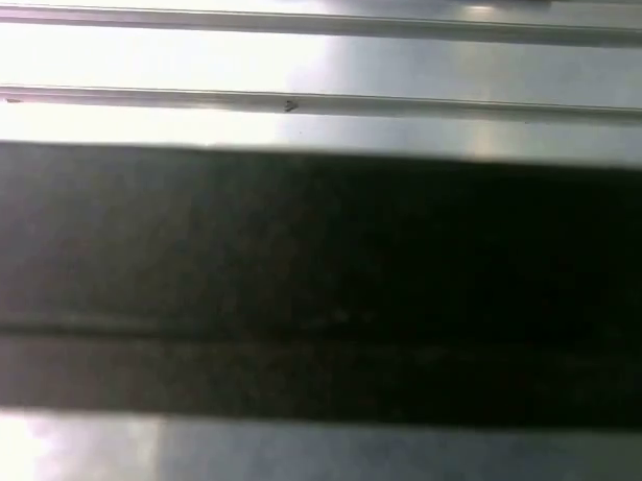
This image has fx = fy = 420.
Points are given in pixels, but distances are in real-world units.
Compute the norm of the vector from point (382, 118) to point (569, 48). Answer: About 98 millimetres, straight-line.
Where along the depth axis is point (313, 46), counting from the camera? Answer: Estimated at 200 millimetres.
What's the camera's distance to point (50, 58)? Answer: That's 198 millimetres.
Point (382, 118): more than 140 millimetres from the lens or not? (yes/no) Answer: yes
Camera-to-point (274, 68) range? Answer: Depth: 200 millimetres.
